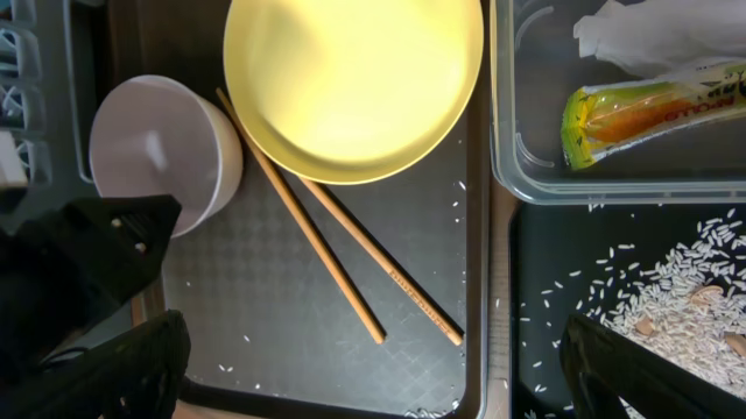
Centering the claw on the snack wrapper located at <620, 114> means moving it 145 mm right and 30 mm up.
The forward offset of the round yellow plate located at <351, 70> from the gripper's fingertips along the gripper's axis is 221 mm.
Projected onto the approach axis, the distance from the fingertips to the snack wrapper located at <620, 114> comes to 151 mm.
Measured along the approach axis, the fingertips are short of the black tray located at <415, 373> by 142 mm.
